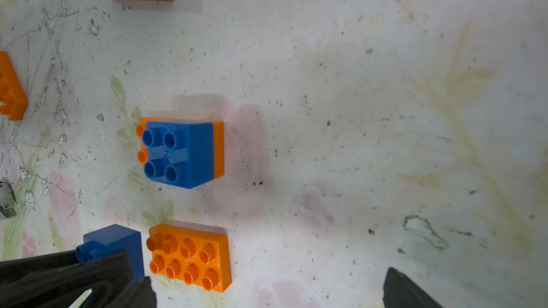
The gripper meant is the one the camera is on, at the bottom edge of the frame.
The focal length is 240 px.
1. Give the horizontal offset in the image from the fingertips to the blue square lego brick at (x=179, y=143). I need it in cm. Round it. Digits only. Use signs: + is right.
-4
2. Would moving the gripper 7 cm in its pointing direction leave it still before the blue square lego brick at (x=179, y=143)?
no
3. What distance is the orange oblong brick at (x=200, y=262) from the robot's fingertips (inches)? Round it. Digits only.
3
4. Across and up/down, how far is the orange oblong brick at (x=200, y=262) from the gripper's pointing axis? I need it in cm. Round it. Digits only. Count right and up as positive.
(-4, -4)
